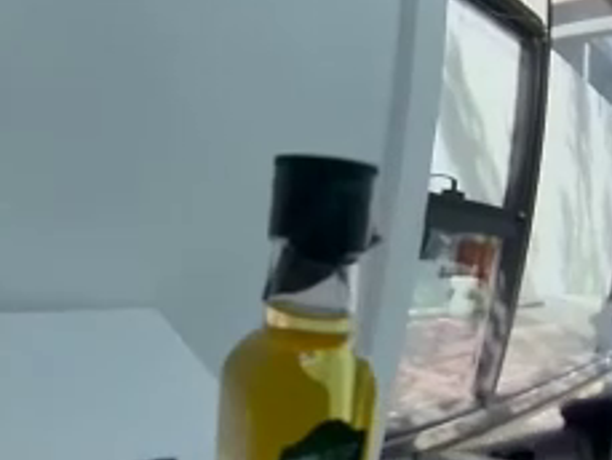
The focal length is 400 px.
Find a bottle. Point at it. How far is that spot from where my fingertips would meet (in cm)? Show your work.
Where the fingertips would meet: pixel (308, 448), depth ≈ 11.0 cm
Bottle: pixel (295, 386), depth ≈ 11.0 cm
Forward = object depth − fingertip depth = 11.0 − 11.0 = 0.0 cm
Right of the fingertips ≈ -0.4 cm
Down from the fingertips ≈ -1.9 cm
Total distance = √(forward² + right² + down²) = √(0.0² + (-0.4)² + (-1.9)²) = 1.9 cm
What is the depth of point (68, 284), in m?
0.533
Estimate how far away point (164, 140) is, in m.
0.556
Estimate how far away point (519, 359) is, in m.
1.677
